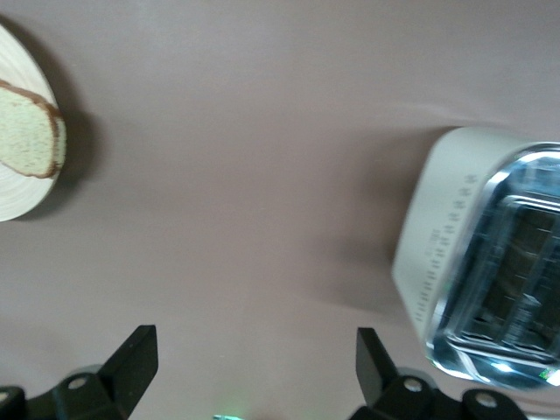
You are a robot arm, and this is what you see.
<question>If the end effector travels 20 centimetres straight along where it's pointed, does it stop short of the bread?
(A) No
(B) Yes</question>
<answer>(B)</answer>
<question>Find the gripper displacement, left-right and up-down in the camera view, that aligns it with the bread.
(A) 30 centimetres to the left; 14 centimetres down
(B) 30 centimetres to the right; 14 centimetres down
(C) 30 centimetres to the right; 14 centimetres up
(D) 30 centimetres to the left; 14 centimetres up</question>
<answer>(D)</answer>
